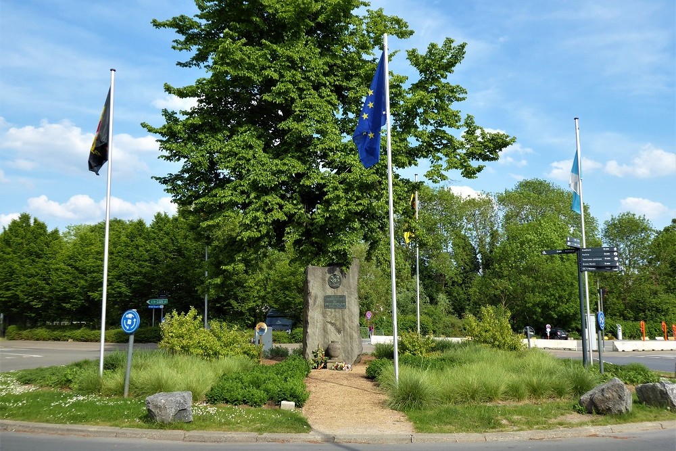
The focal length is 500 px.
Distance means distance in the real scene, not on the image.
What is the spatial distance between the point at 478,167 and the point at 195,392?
13.3 metres

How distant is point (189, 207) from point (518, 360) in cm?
1627

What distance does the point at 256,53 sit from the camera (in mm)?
17625

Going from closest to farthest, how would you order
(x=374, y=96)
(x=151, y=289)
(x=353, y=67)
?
(x=374, y=96) < (x=353, y=67) < (x=151, y=289)

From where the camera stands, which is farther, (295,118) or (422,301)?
(422,301)

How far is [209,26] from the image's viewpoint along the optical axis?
1972 cm

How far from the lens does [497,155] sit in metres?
19.8

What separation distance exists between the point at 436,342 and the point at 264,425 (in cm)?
1183

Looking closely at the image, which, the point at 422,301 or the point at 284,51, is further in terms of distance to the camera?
the point at 422,301

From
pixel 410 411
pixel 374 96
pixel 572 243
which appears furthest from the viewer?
pixel 572 243

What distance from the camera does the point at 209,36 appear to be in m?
20.0

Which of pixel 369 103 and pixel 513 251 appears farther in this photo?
pixel 513 251

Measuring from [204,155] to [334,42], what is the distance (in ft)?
23.2

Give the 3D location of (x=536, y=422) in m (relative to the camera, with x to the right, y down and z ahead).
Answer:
(3.84, 3.82, 9.76)

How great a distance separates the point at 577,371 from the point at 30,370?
16041 millimetres

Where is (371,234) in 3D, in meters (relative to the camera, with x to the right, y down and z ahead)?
(1.23, 0.32, 18.61)

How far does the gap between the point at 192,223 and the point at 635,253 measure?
5317 centimetres

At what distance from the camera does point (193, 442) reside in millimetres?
8977

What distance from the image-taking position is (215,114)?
1992 centimetres

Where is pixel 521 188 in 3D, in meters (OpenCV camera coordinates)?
(24.56, -4.98, 67.50)

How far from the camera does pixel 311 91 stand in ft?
58.9

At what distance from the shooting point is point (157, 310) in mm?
44438

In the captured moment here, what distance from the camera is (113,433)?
934cm
